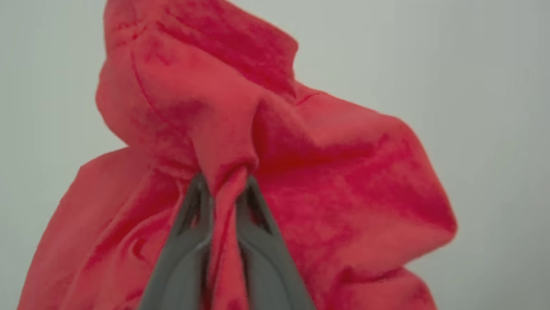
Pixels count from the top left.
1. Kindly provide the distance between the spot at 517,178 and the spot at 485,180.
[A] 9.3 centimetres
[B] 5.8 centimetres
[B]
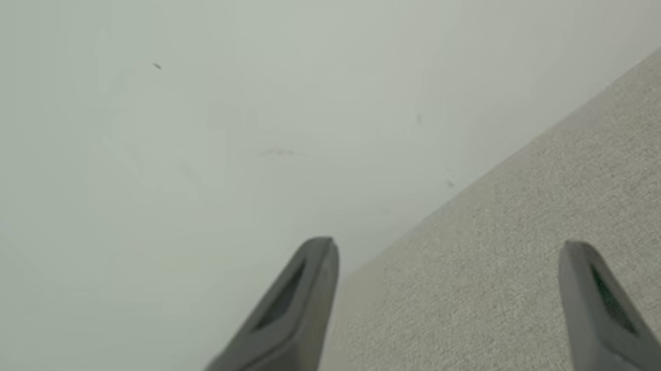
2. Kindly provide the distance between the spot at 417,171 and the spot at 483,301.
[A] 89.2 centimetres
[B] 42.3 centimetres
[B]
